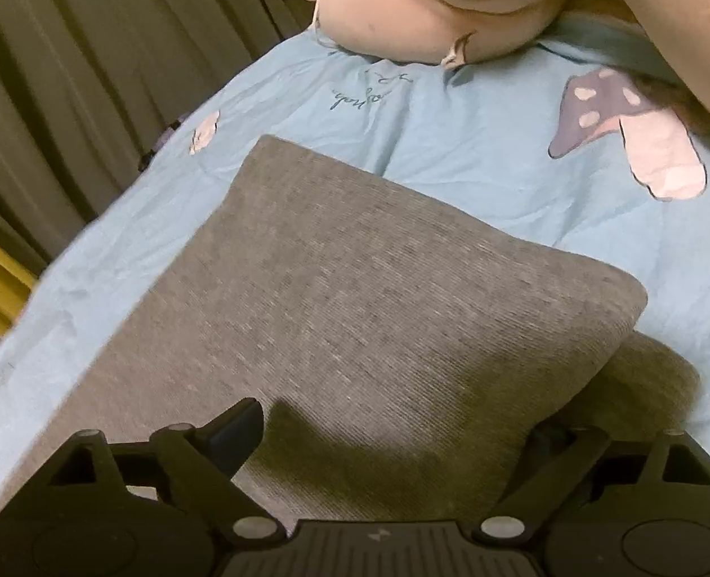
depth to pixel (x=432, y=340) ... 0.15 metres
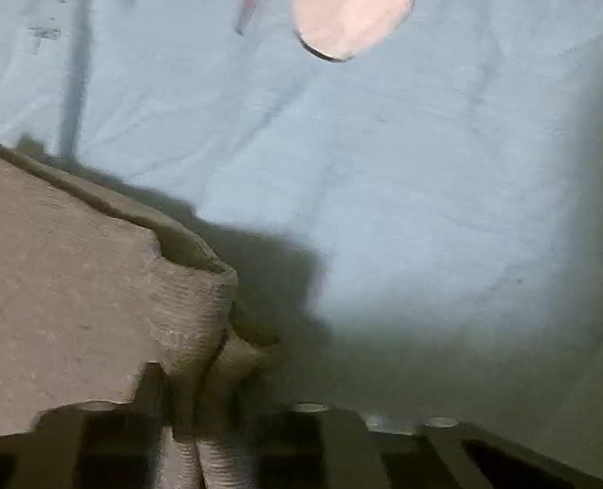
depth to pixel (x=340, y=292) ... 0.17 metres
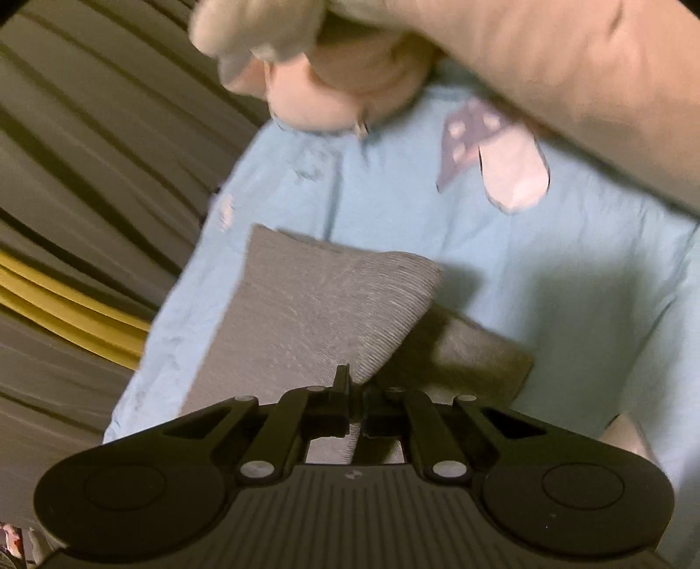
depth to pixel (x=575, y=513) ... 0.04 metres
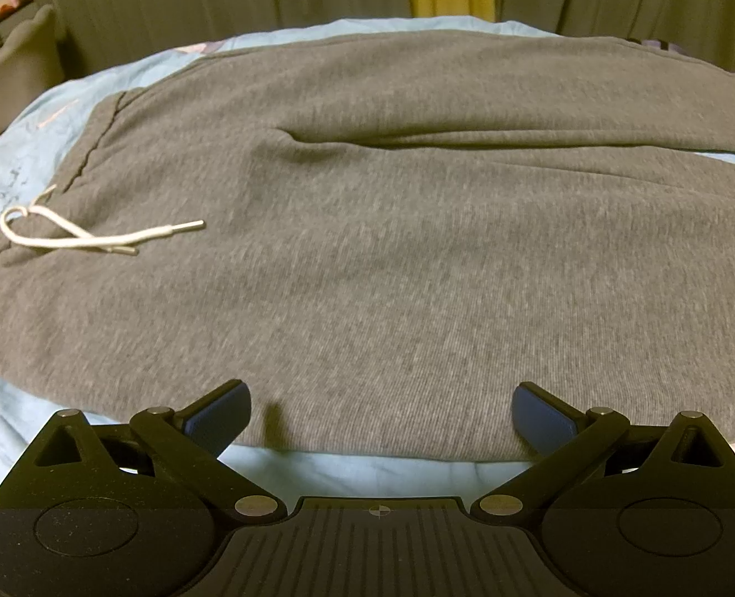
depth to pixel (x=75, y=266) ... 0.21 metres
